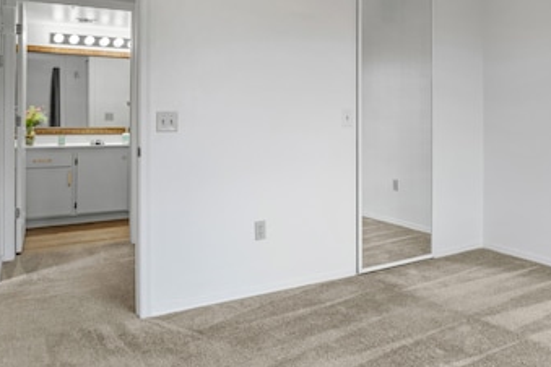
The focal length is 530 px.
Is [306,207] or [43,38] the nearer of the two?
[306,207]

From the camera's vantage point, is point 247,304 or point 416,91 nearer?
point 247,304

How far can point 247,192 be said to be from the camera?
11.0 ft

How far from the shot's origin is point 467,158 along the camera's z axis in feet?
13.7

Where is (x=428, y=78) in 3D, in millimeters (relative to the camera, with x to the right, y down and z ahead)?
(1184, -811, 3904)

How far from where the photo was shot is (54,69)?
249 inches

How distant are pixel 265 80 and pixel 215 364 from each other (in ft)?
5.45

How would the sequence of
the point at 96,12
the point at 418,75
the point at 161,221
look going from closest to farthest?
the point at 161,221, the point at 418,75, the point at 96,12

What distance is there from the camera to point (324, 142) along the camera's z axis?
356 centimetres

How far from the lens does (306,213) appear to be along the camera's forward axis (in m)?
3.56

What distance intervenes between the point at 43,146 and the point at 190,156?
3.05 meters

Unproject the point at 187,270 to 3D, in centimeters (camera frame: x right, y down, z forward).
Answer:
(-49, 49, 325)

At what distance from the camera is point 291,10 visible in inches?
131

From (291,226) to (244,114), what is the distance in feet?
2.63

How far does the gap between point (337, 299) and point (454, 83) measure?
1.97m

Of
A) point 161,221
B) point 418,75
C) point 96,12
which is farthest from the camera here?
point 96,12

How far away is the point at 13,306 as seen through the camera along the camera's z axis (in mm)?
3457

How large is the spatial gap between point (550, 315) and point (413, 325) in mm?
789

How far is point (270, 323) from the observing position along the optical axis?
2.96 m

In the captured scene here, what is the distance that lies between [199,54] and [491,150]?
2.50 meters

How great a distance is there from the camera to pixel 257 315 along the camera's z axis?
309cm

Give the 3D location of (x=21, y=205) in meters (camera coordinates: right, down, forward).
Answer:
(-2.08, 0.15, 4.82)

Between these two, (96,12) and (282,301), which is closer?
(282,301)
